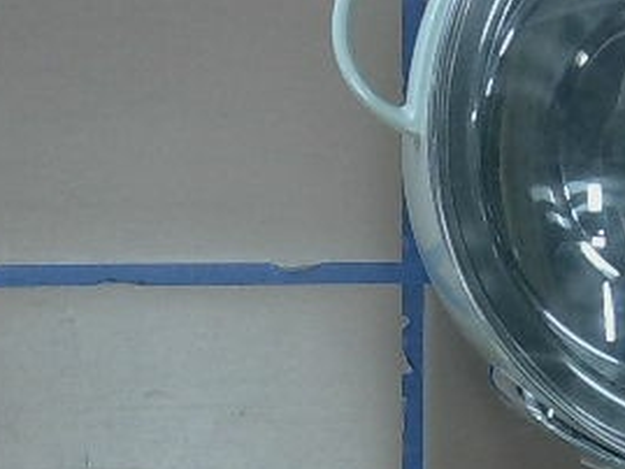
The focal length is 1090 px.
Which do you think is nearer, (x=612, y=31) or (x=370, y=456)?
(x=612, y=31)

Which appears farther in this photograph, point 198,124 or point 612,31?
point 198,124

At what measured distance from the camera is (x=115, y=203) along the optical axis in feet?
1.637

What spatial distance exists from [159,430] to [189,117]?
143mm

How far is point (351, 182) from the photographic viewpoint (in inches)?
19.36

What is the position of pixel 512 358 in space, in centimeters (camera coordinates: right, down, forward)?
(6.6, 4.1, 35.4)

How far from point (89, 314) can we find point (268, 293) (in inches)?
3.22

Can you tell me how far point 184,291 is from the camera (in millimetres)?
499

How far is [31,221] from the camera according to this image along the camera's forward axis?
50.1 cm

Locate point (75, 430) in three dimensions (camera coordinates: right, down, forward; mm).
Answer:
(-109, 91, 504)

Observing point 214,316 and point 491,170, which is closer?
point 491,170

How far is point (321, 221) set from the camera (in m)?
0.493

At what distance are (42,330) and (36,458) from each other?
60mm

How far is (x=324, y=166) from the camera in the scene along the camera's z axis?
492 mm

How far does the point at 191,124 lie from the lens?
496 mm

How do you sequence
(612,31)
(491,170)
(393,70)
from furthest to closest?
(393,70)
(612,31)
(491,170)

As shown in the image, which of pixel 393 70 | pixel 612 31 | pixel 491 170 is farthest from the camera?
pixel 393 70

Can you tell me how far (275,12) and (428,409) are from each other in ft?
0.623

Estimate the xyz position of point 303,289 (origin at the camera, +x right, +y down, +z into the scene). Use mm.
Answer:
(-4, 25, 495)

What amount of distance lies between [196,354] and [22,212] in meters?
0.100

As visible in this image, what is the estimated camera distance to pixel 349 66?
36.8cm

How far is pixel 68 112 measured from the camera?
19.63 inches

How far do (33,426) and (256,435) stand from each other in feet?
0.337
